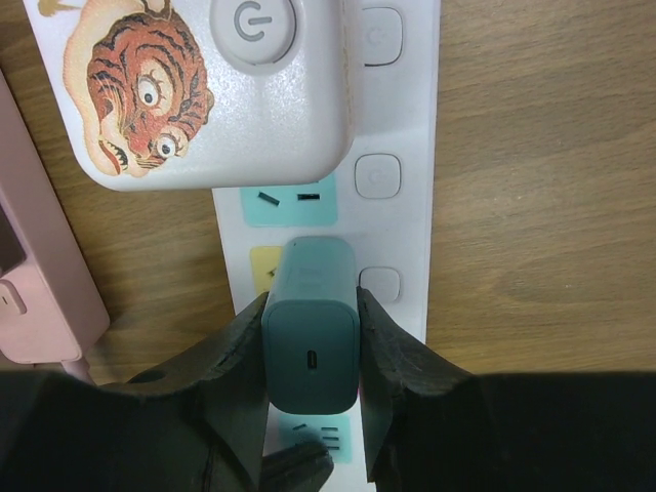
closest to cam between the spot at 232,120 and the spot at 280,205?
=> the spot at 232,120
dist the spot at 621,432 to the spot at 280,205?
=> 12.8 cm
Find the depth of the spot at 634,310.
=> 17.4 cm
